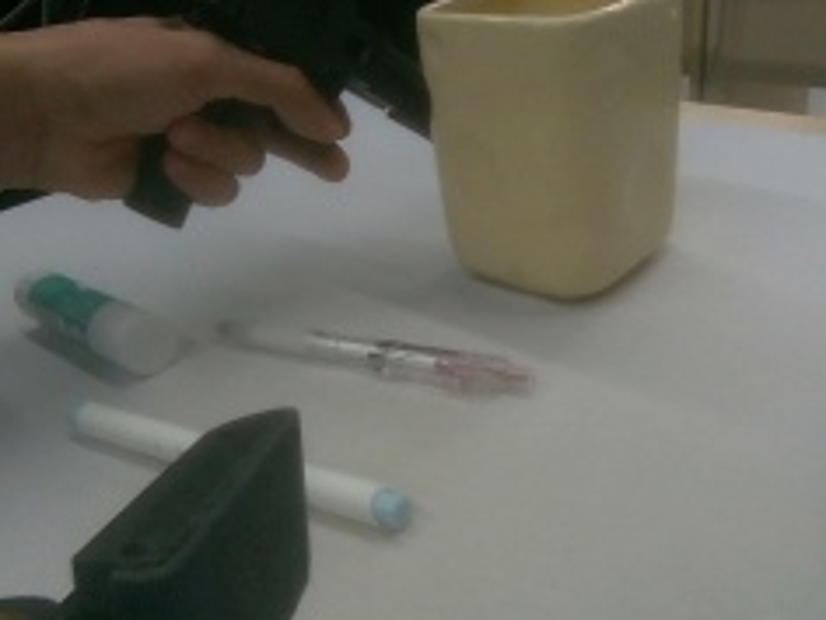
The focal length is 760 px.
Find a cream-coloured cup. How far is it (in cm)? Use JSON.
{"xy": [547, 54], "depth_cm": 25.9}
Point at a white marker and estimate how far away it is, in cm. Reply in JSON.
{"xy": [348, 499], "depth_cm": 22.9}
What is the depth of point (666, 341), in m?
0.294
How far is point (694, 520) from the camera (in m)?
0.218
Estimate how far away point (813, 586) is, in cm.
19.6
